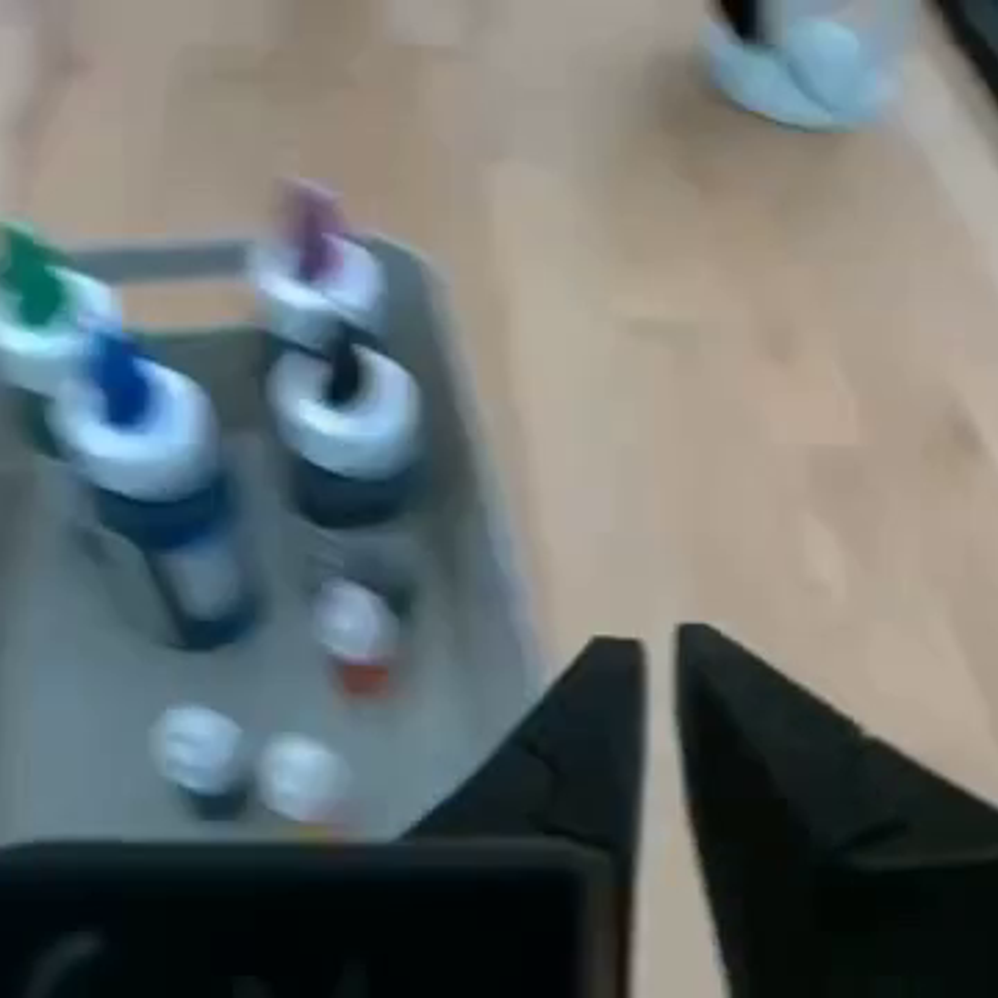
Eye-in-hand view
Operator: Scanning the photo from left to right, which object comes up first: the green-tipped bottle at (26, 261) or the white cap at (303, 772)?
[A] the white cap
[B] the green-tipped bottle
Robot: [B] the green-tipped bottle
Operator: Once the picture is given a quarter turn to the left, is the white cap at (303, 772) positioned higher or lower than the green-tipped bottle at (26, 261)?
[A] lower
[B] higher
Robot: [B] higher
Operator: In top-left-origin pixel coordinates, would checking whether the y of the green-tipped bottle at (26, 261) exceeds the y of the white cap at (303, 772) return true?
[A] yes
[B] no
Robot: [B] no
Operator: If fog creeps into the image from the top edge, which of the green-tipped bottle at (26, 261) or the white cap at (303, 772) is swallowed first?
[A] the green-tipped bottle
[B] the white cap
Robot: [A] the green-tipped bottle
